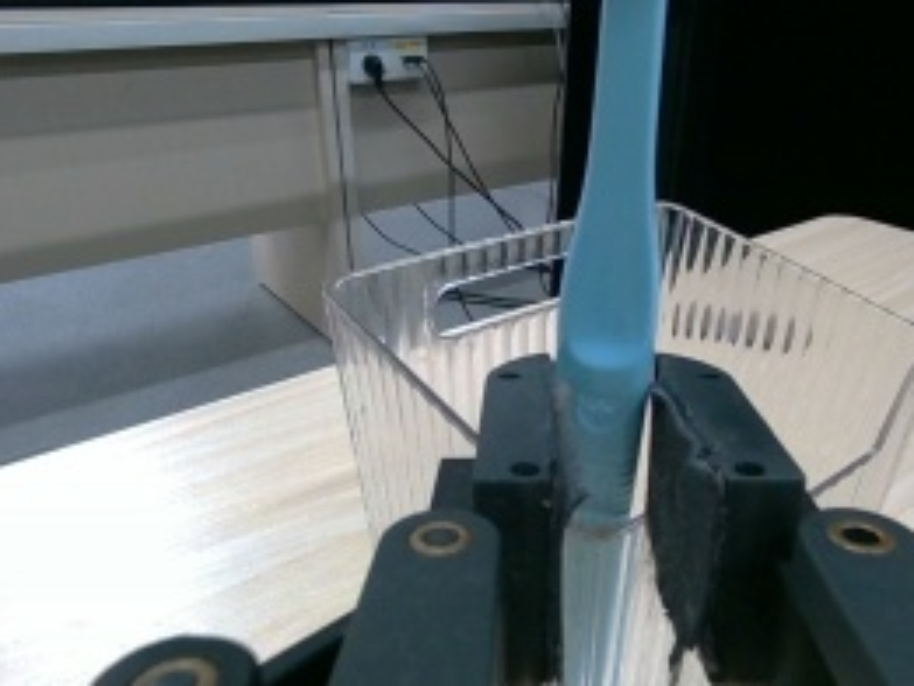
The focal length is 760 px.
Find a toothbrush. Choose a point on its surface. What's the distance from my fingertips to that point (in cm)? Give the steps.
Where the fingertips would meet: pixel (607, 415), depth ≈ 11.4 cm
Toothbrush: pixel (611, 267), depth ≈ 9.2 cm
Forward = object depth - fingertip depth = 9.2 - 11.4 = -2.2 cm
Right of the fingertips ≈ -0.1 cm
Down from the fingertips ≈ -1.9 cm
Straight-line distance = √(forward² + right² + down²) = √((-2.2)² + (-0.1)² + (-1.9)²) = 2.9 cm
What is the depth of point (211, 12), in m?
1.197
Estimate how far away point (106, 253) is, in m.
1.292
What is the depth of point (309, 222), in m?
1.474
